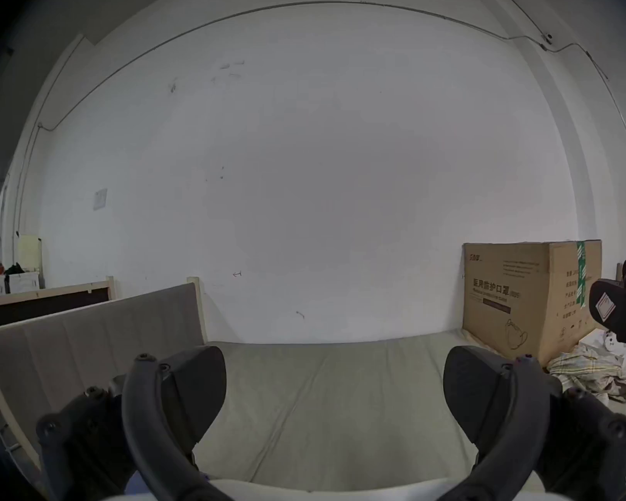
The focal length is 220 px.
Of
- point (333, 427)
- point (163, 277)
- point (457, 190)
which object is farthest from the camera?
point (163, 277)

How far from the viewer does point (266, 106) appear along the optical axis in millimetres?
1143

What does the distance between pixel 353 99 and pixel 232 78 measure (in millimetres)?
869

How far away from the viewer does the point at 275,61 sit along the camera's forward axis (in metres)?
1.14

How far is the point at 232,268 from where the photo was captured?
116.4 centimetres

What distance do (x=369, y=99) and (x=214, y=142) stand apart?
0.98 m

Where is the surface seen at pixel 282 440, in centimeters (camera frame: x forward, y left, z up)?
(43.9, 9.4, -50.4)

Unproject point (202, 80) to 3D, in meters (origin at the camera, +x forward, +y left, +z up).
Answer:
(1.188, 0.857, 1.254)

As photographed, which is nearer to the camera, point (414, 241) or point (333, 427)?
point (333, 427)

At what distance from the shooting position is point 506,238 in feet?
3.33

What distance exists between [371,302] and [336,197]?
0.58 m

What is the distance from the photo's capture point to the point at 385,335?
1092 millimetres

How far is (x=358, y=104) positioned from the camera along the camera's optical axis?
1.10 metres

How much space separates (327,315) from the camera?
112.0 cm

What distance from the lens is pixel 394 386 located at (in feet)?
2.09

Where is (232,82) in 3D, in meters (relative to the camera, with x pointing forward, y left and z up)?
(1.164, 0.580, 1.146)

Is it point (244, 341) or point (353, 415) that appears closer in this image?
point (353, 415)

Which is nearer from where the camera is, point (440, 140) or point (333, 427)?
point (333, 427)

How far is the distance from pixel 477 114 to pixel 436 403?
66.14 inches

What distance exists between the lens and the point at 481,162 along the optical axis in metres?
1.02

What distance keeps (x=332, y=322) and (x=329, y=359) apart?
23.6 centimetres

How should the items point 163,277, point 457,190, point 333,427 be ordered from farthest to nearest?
point 163,277 > point 457,190 > point 333,427

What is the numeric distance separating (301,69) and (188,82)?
0.91m
